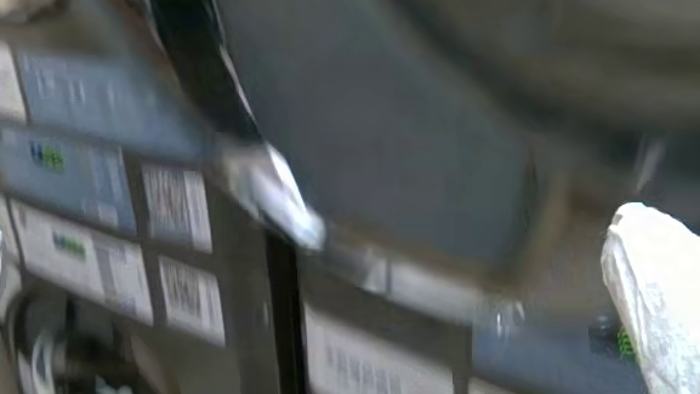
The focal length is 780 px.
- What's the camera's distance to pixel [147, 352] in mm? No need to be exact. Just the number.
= 1068
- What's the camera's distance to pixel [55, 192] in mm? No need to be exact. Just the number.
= 1022
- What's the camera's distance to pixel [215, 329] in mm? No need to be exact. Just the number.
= 963
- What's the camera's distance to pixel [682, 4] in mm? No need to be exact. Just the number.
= 545
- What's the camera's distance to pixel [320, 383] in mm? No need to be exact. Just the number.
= 872
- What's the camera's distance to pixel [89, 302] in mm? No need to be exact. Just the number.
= 1090
